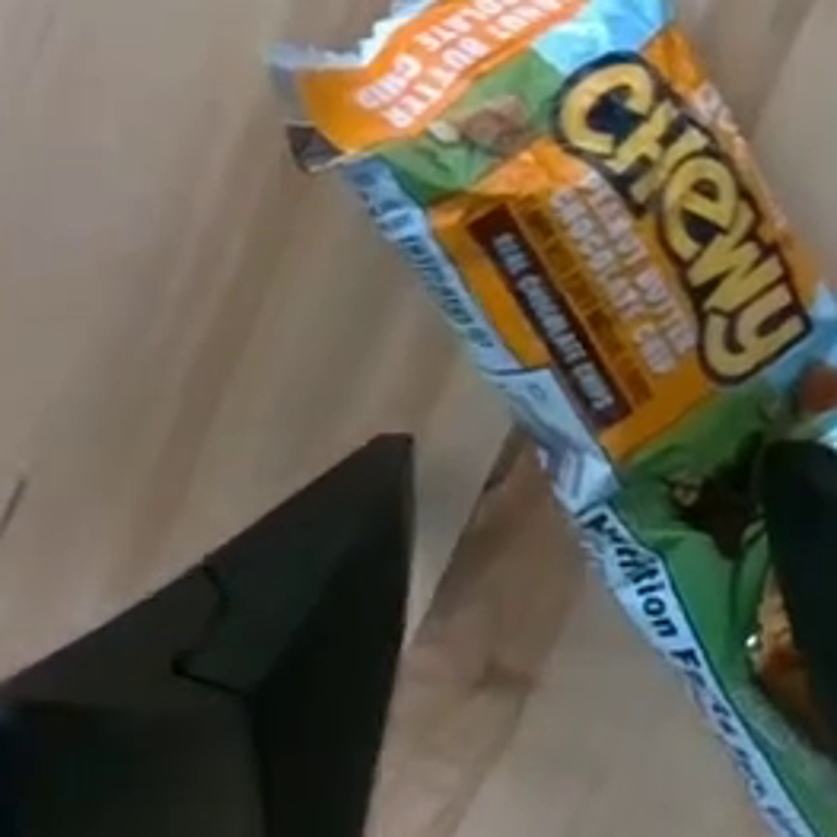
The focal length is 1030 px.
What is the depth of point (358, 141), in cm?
9.4
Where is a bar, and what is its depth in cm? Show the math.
Location: (590, 307)
Edge pixels: (555, 473), (823, 289)
Apparent size = sqrt((823 - 555)^2 + (473 - 289)^2) = 325 px
True size ≈ 3.2 cm
Distance = focal length * true size / apparent size = 1030 * 3.2 / 325 = 10.1 cm
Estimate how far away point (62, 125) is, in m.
0.10
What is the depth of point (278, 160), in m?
0.11
